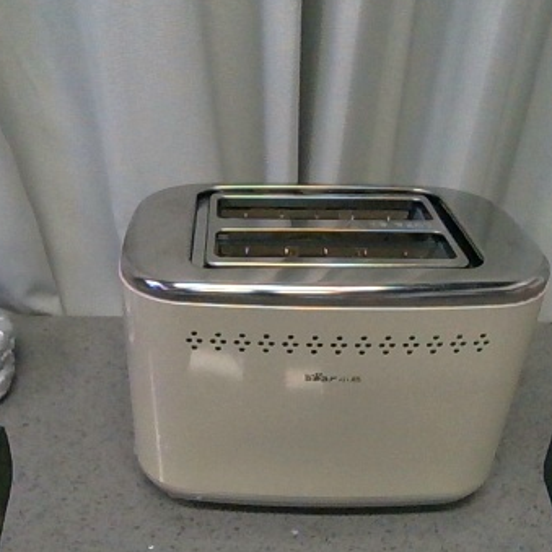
How far the fingers are from the toaster, in cm?
Answer:
25.8 cm.
